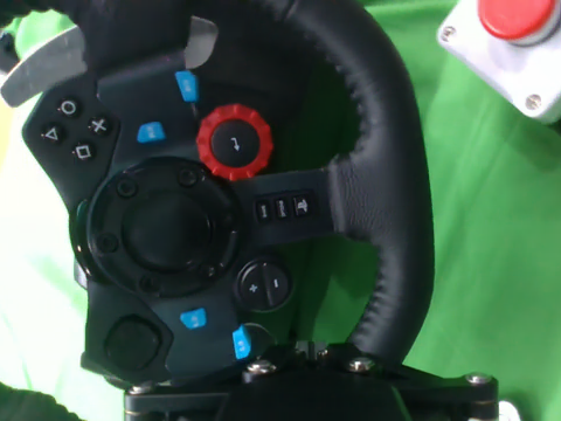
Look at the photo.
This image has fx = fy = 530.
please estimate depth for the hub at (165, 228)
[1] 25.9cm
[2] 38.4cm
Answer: 1
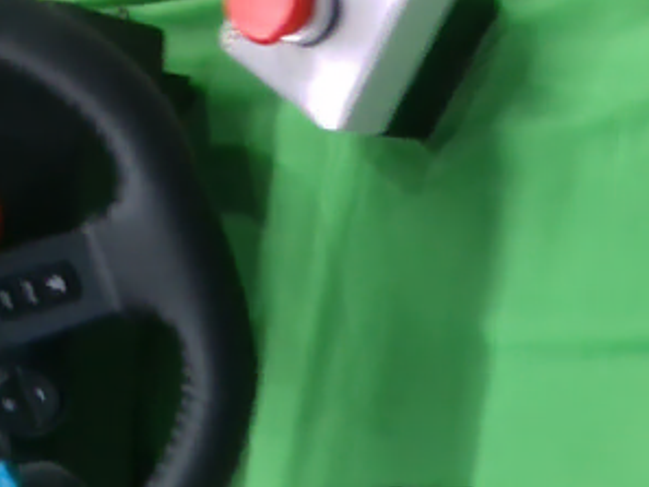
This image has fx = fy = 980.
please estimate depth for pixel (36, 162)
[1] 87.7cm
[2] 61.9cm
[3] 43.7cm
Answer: 3
